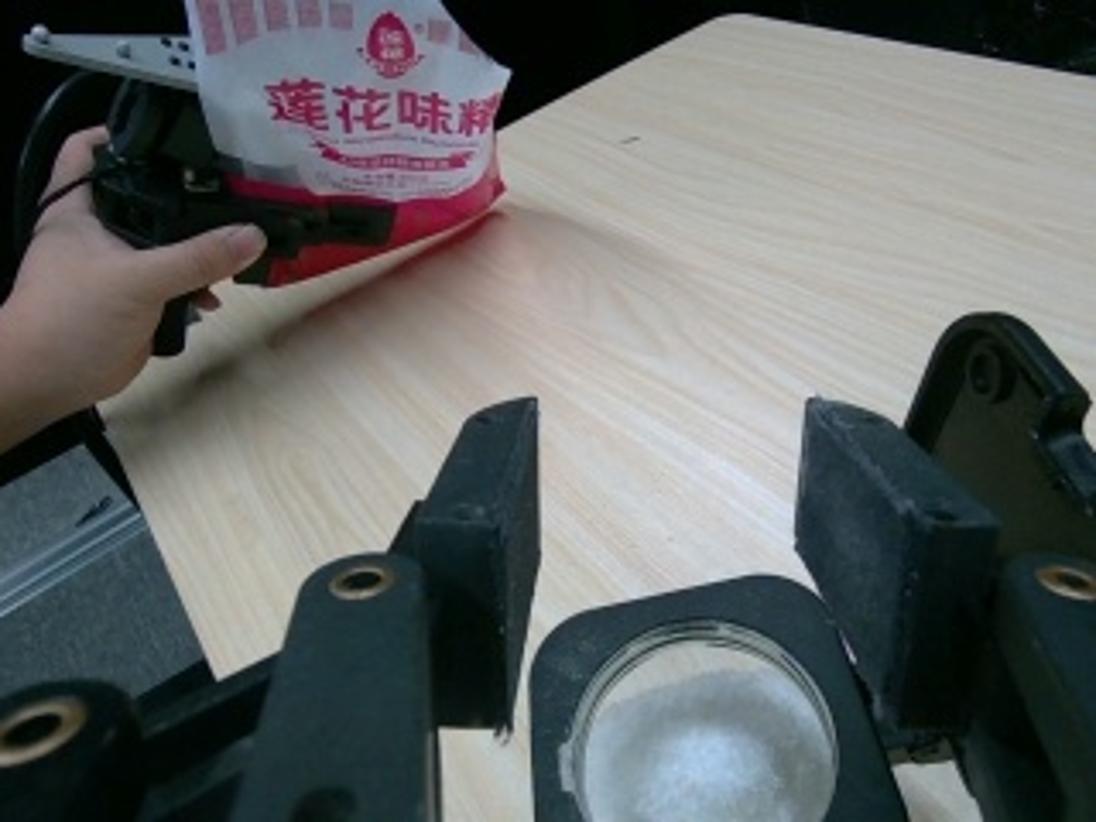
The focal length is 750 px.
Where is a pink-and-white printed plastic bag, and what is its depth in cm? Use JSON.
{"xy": [351, 87], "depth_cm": 33.5}
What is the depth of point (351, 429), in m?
0.375
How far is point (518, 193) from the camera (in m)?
0.511
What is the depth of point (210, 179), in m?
0.346
